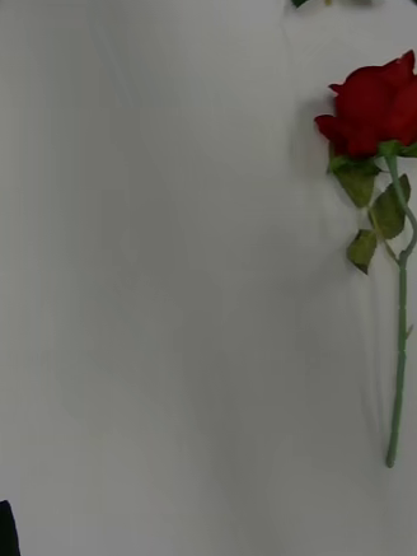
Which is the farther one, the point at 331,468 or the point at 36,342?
the point at 331,468

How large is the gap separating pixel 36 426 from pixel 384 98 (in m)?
0.30

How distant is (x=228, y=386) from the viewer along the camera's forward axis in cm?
35.2

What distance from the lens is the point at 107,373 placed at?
0.33 meters

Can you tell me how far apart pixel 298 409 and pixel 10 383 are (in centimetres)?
19.8

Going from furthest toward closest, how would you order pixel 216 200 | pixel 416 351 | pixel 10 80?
pixel 416 351 → pixel 216 200 → pixel 10 80

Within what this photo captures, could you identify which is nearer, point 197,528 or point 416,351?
point 197,528

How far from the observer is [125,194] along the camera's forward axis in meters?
0.33

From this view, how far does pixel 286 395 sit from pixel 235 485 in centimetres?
7.3

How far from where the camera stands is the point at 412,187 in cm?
40.8

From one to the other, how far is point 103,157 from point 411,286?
10.36 inches

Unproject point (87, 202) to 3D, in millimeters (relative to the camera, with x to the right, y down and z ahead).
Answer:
(-78, -48, 325)

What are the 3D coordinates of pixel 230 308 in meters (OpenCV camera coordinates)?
(0.016, 0.022, 0.354)

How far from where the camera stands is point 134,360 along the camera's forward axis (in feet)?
1.09

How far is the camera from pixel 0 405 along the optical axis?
12.09 inches

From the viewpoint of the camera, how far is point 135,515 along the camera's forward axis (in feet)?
1.08

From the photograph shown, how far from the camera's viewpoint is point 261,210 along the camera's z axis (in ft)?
1.19

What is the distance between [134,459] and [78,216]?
16.2 centimetres

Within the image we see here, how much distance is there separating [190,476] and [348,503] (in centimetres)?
13.3

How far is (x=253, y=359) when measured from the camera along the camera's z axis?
35.9cm

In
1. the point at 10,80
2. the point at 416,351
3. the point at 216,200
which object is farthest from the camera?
the point at 416,351

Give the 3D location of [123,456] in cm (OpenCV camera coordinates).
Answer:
(-5.4, 11.6, 32.9)
